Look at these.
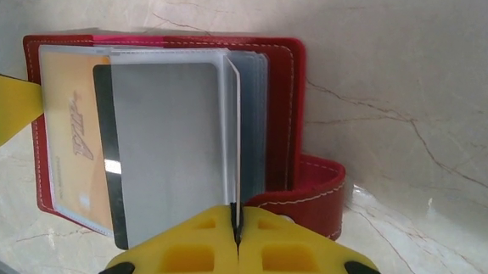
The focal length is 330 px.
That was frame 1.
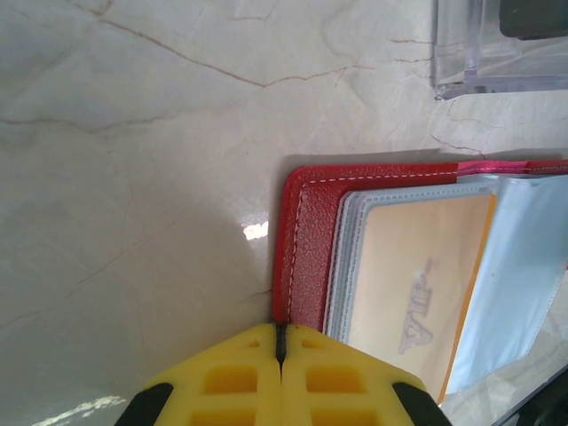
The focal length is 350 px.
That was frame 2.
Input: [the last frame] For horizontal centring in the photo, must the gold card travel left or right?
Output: Left.
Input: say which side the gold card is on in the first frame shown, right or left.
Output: Left.
